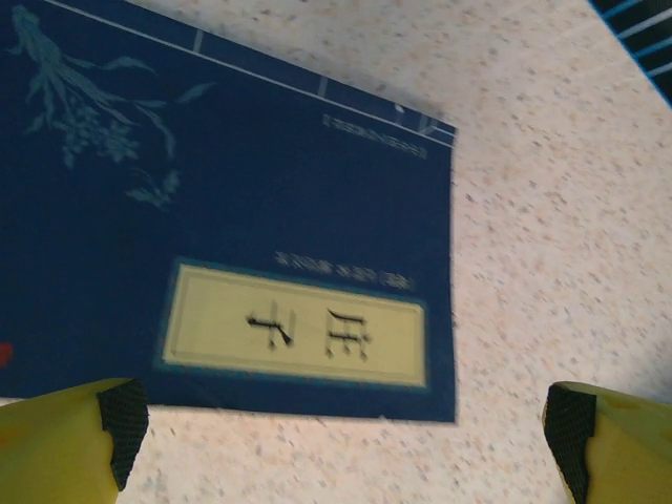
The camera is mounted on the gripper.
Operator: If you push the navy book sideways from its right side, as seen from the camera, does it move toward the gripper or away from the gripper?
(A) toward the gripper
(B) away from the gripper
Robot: B
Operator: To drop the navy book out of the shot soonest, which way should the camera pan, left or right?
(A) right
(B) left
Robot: A
